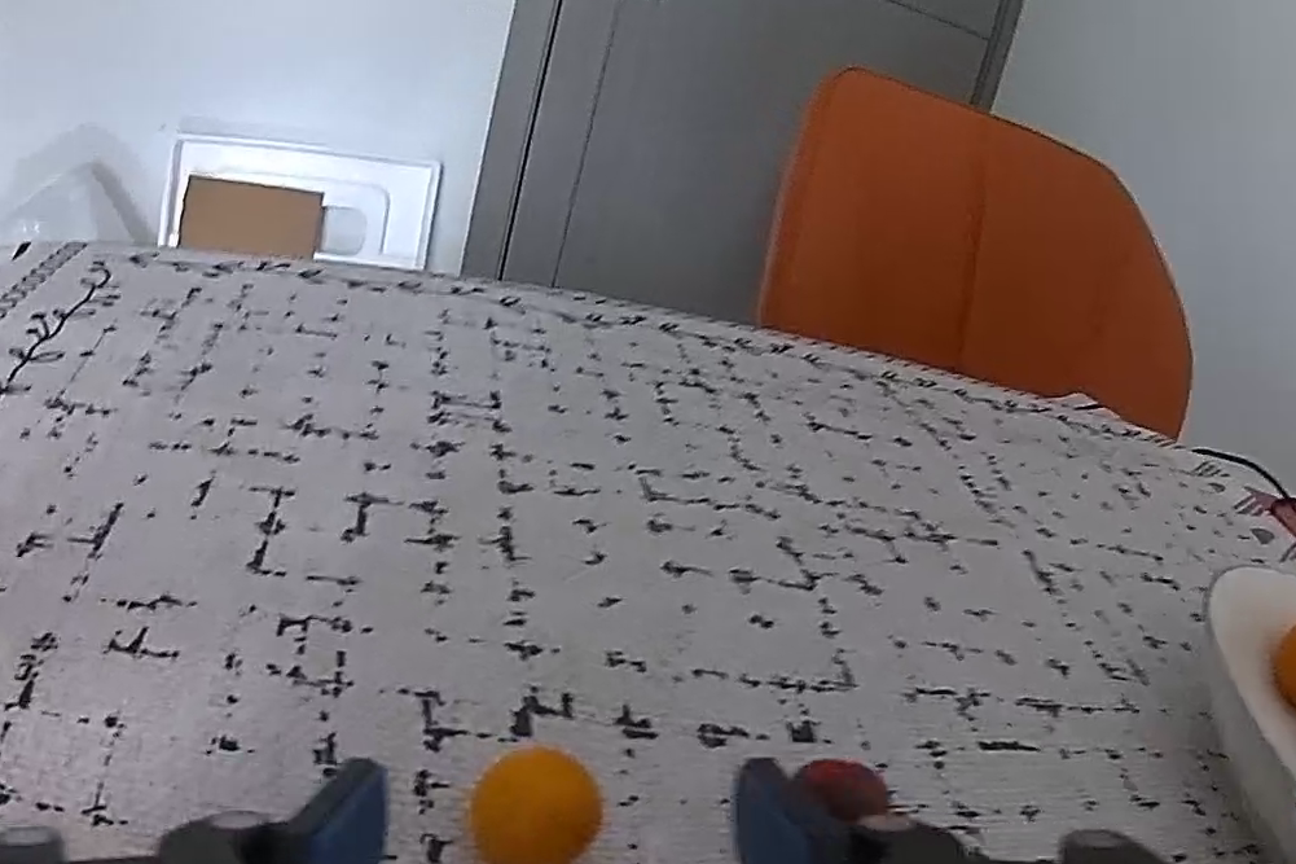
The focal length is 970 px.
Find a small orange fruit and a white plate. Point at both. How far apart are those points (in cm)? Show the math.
Small orange fruit: pixel (535, 810), depth ≈ 17.4 cm
White plate: pixel (1269, 746), depth ≈ 20.4 cm
Difference in the image plane ≈ 19.4 cm
Depth difference = 20.4 - 17.4 = 3.0 cm
Total distance = sqrt(difference in the image plane^2 + depth difference^2) = sqrt(19.4^2 + 3.0^2) = 19.6 cm
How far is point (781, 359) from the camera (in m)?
0.46
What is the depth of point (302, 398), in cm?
31.8
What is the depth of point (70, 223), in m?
1.32
